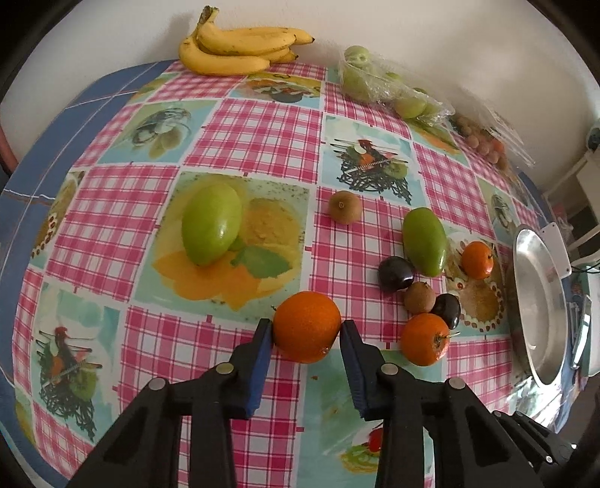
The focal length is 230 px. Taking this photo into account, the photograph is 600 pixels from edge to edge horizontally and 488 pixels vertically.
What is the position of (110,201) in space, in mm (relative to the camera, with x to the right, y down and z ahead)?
(-171, -55, 144)

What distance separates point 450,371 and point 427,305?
69 millimetres

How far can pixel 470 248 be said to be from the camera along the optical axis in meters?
0.173

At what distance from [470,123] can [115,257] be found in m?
0.596

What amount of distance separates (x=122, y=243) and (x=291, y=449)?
18.6cm

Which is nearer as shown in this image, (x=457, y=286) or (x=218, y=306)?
(x=218, y=306)

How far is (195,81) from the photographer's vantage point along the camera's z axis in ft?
0.752

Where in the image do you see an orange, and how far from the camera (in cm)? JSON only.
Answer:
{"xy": [306, 326], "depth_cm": 10.9}

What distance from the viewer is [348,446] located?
11.4cm

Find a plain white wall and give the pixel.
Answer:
[431, 41]

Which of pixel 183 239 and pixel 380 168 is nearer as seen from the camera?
pixel 183 239

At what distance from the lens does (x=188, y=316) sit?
0.129m

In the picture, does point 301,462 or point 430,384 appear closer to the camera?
point 430,384

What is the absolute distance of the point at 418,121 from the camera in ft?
0.892

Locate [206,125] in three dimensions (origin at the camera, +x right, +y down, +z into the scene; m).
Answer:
(-0.101, -0.144, 0.192)

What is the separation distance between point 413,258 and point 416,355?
73mm

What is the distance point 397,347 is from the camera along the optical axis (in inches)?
5.81

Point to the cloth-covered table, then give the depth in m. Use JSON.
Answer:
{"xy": [263, 124], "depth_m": 0.204}

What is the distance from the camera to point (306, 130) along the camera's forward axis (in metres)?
0.212

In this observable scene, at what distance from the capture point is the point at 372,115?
0.250 metres
